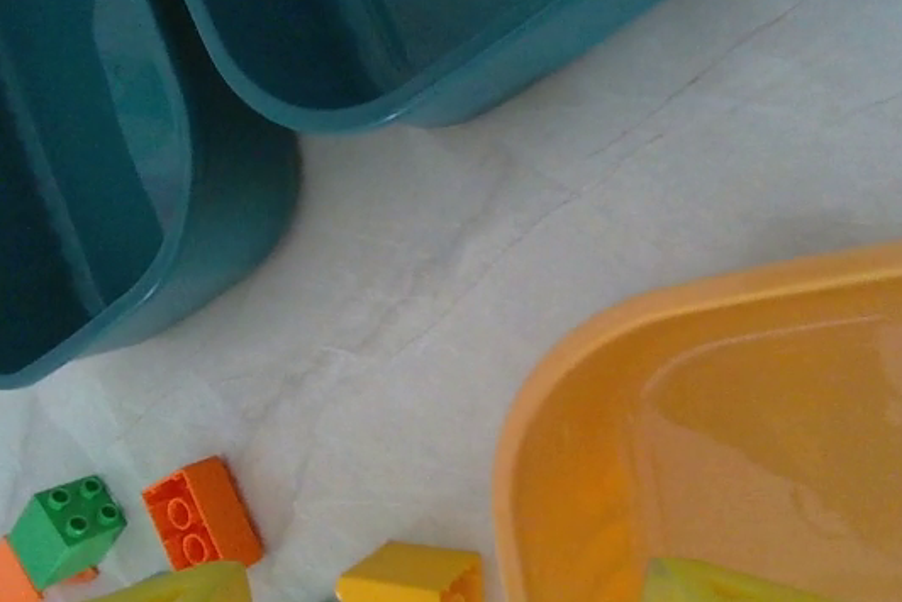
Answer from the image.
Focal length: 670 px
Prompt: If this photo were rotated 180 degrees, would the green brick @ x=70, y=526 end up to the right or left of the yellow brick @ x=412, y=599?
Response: right

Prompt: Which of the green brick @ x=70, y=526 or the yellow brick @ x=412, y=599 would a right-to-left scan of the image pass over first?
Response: the yellow brick

